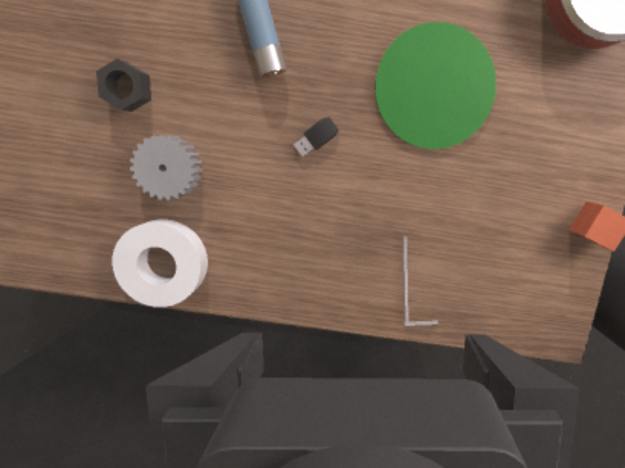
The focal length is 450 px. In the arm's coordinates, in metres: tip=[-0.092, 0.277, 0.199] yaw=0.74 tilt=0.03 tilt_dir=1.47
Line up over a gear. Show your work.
Gear: pixel (165, 167)
Where the gripper would land: (359, 237)
Gap right in the picture: about -0.158 m
Gap up in the picture: about 0.059 m
Picture right, in the arm's axes = (cos(yaw), sin(yaw)) = (cos(0.74), sin(0.74)) = (0.738, 0.674)
Picture up, in the arm's axes = (-sin(yaw), cos(yaw)) = (-0.674, 0.738)
Move = gap right * picture right + gap up * picture up = -0.158 * (0.738, 0.674) + 0.059 * (-0.674, 0.738) = (-0.156, -0.063) m
New position = tip + move = (-0.092, 0.277) + (-0.156, -0.063) = (-0.248, 0.214) m
Distance to move = sqrt((-0.156)^2 + (-0.063)^2) = 0.168 m
Already lined up (within 0.02 m)? 0.168 >= 0.02, so no
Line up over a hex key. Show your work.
Hex key: pixel (405, 289)
Where the gripper would land: (359, 237)
Gap right in the picture: about 0.040 m
Gap up in the picture: about -0.046 m
Picture right, in the arm's axes = (cos(yaw), sin(yaw)) = (cos(0.74), sin(0.74)) = (0.738, 0.674)
Picture up, in the arm's axes = (-sin(yaw), cos(yaw)) = (-0.674, 0.738)
Move = gap right * picture right + gap up * picture up = 0.040 * (0.738, 0.674) + (-0.046) * (-0.674, 0.738) = (0.061, -0.007) m
New position = tip + move = (-0.092, 0.277) + (0.061, -0.007) = (-0.031, 0.270) m
Distance to move = sqrt(0.061^2 + (-0.007)^2) = 0.061 m
Already lined up (within 0.02 m)? 0.061 >= 0.02, so no
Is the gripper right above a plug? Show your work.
Plug: pixel (317, 136)
Where the gripper would land: (359, 237)
Gap right in the picture: about -0.035 m
Gap up in the picture: about 0.083 m
Picture right, in the arm's axes = (cos(yaw), sin(yaw)) = (cos(0.74), sin(0.74)) = (0.738, 0.674)
Picture up, in the arm's axes = (-sin(yaw), cos(yaw)) = (-0.674, 0.738)
Move = gap right * picture right + gap up * picture up = -0.035 * (0.738, 0.674) + 0.083 * (-0.674, 0.738) = (-0.082, 0.038) m
New position = tip + move = (-0.092, 0.277) + (-0.082, 0.038) = (-0.174, 0.315) m
Distance to move = sqrt((-0.082)^2 + 0.038^2) = 0.090 m
Lined up (within 0.02 m)? 0.090 >= 0.02, so no
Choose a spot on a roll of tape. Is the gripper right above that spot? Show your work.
Roll of tape: pixel (141, 273)
Where the gripper would land: (359, 237)
Gap right in the picture: about -0.180 m
Gap up in the picture: about -0.027 m
Picture right, in the arm's axes = (cos(yaw), sin(yaw)) = (cos(0.74), sin(0.74)) = (0.738, 0.674)
Picture up, in the arm's axes = (-sin(yaw), cos(yaw)) = (-0.674, 0.738)
Move = gap right * picture right + gap up * picture up = -0.180 * (0.738, 0.674) + (-0.027) * (-0.674, 0.738) = (-0.115, -0.141) m
New position = tip + move = (-0.092, 0.277) + (-0.115, -0.141) = (-0.207, 0.136) m
Distance to move = sqrt((-0.115)^2 + (-0.141)^2) = 0.182 m
Lined up (within 0.02 m)? 0.182 >= 0.02, so no
